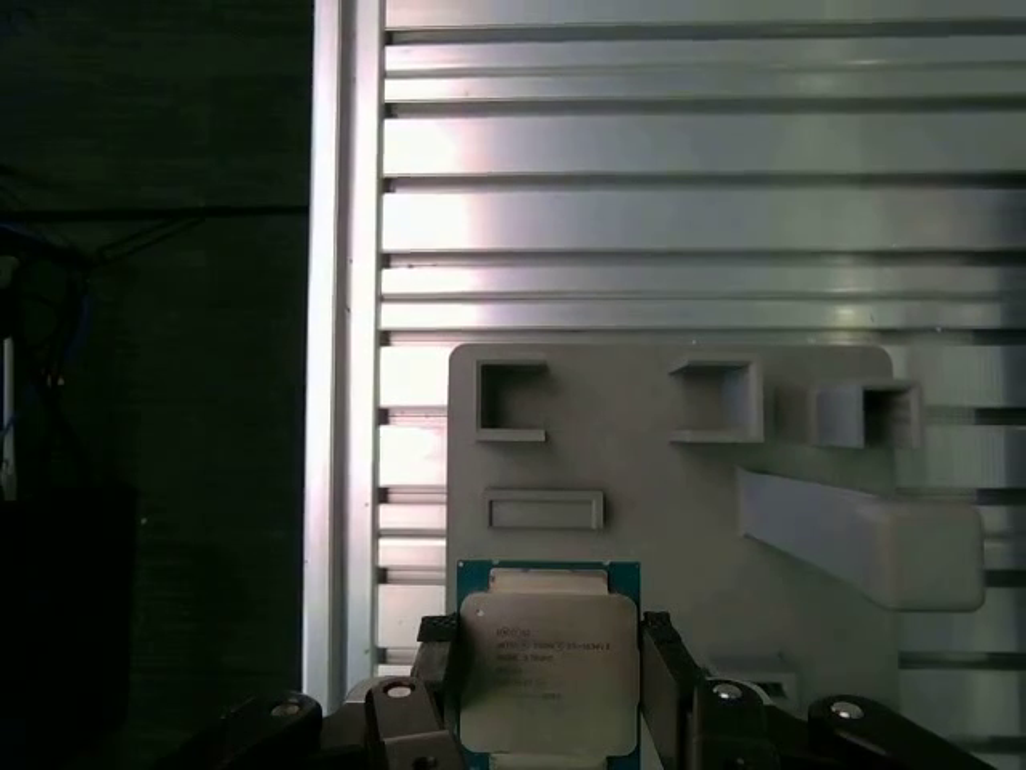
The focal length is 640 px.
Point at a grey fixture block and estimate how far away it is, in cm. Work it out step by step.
Position in the image: (909, 554)
Edge pixels: (853, 585), (867, 495)
Size in pixels = √((867 − 853)² + (585 − 495)²) = 91 px
Physical size ≈ 2.6 cm
Distance from the camera = focal length × physical size / size in pixels = 640 × 2.6 / 91 = 18.3 cm
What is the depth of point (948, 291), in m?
0.317
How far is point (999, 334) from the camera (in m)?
0.315
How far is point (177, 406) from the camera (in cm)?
118.3
